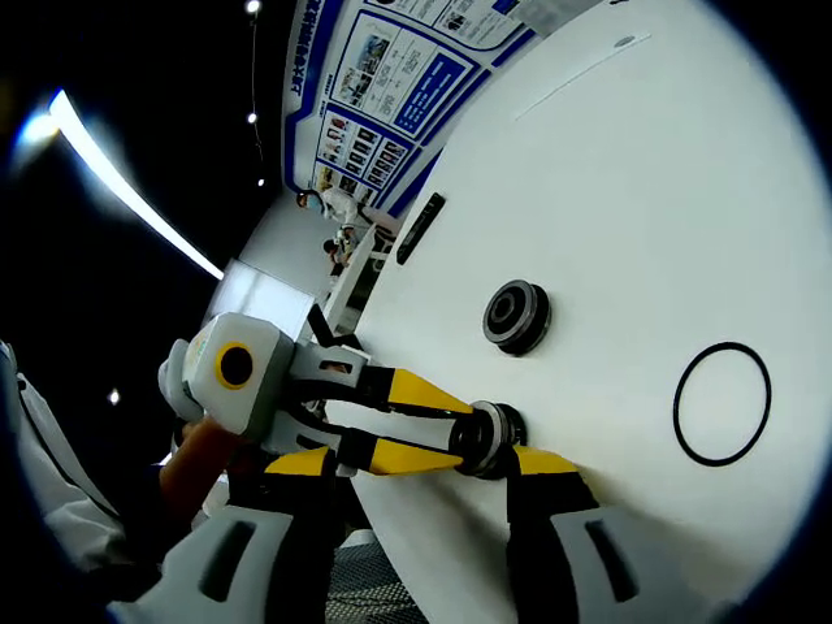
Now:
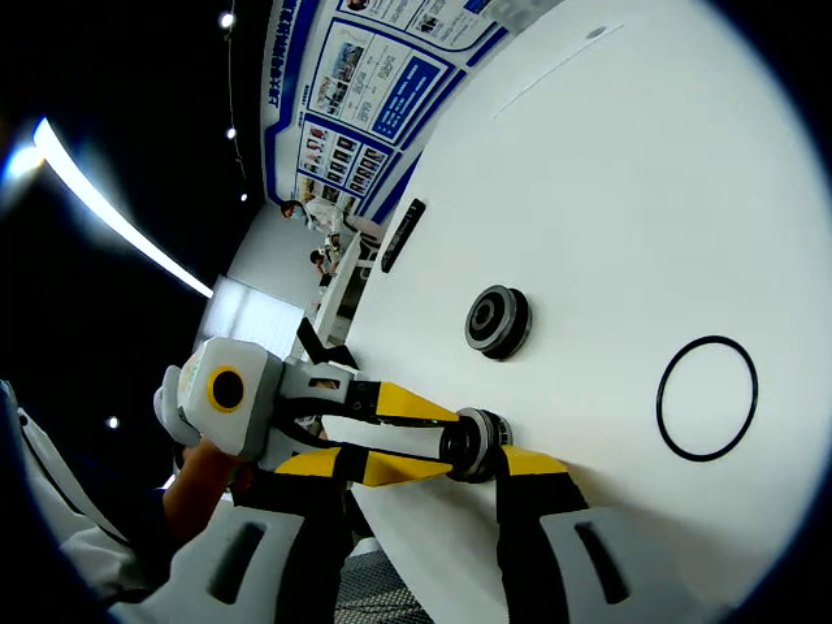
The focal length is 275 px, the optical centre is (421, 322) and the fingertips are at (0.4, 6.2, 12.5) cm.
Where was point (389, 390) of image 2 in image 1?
[403, 377]
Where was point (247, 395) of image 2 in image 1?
[256, 373]
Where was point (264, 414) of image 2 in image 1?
[271, 393]
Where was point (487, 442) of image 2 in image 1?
[500, 437]
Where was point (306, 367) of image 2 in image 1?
[317, 349]
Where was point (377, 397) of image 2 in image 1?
[390, 383]
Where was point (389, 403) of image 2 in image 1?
[402, 390]
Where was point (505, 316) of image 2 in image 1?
[525, 311]
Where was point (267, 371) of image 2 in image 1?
[277, 350]
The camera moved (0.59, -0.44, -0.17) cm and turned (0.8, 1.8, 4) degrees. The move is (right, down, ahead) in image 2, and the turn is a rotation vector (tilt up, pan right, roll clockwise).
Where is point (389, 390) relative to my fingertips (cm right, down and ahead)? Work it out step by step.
Match in image 1: (403, 377)
Lens distortion: small
With the camera's turn undone = (403, 377) rotated by (-0.8, -1.8, -4) degrees = (398, 383)
Shift in x = 398 − 389 = 9 px, too small to triangulate
Depth ≈ 15.2 cm
Right of the camera = (x − centre x) × depth ÷ focal length = (389 − 421) × 15.2 ÷ 275 = -1.8 cm
Down from the camera = (y − centre y) × depth ÷ focal length = (390 − 322) × 15.2 ÷ 275 = 3.8 cm
Offset = (right, down, depth) − fingertips = (-1.8, 3.8, 15.2) − (0.4, 6.2, 12.5) = (-2.2, -2.4, 2.7) cm
Between the fingers? no
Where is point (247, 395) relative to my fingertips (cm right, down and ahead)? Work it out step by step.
Match in image 1: (256, 373)
Lens distortion: too large to triangulate
Depth ≈ 13.8 cm
Right of the camera ≈ -10.5 cm
Down from the camera ≈ 4.4 cm
Offset = (right, down, depth) − fingertips = (-10.5, 4.4, 13.8) − (0.4, 6.2, 12.5) = (-10.9, -1.8, 1.3) cm
Between the fingers? no
